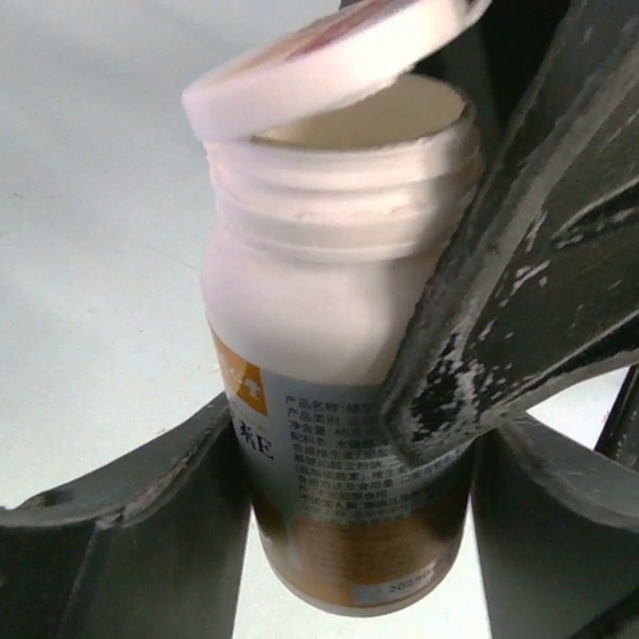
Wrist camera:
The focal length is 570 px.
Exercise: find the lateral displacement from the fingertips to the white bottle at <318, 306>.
left 0.5 cm
